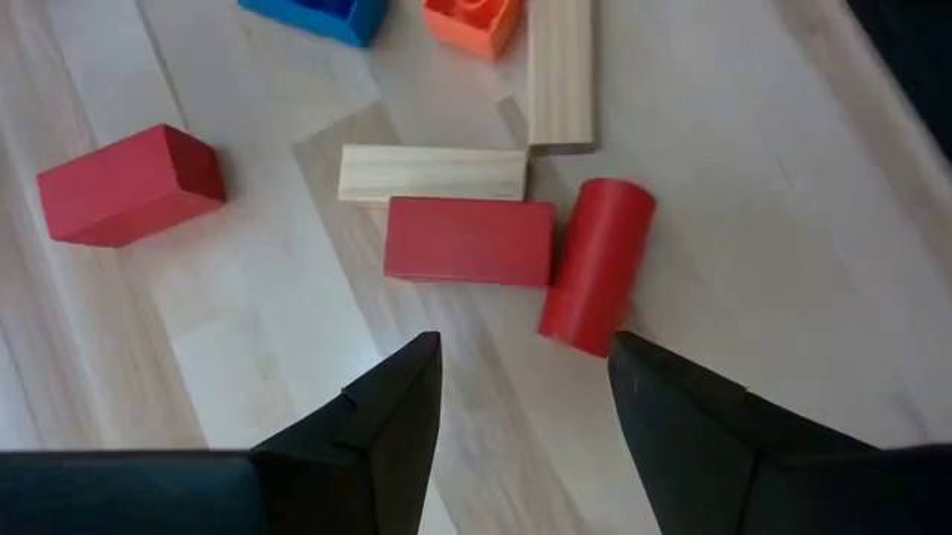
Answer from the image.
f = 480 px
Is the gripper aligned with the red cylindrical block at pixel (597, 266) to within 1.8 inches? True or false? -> true
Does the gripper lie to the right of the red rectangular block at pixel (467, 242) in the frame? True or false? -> true
